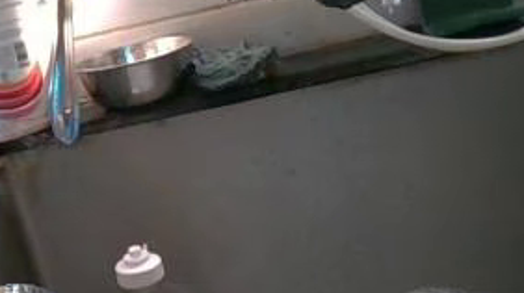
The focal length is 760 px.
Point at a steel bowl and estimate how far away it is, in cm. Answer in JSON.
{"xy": [132, 75], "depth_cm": 49.7}
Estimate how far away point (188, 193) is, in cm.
53.6
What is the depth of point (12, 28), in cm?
49.3
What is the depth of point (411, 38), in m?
0.483
